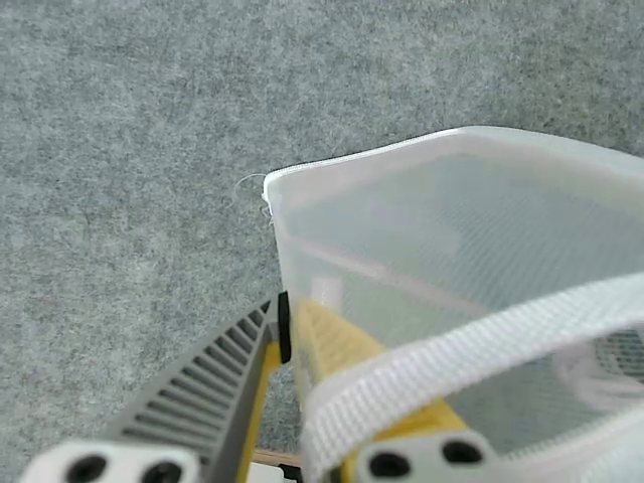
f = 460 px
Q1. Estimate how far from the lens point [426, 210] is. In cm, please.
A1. 21.2

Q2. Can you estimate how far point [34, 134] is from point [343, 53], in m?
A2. 0.176

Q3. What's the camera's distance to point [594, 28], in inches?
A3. 10.6

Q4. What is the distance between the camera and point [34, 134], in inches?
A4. 9.9

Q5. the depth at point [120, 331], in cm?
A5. 26.5

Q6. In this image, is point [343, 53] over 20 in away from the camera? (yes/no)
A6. No.

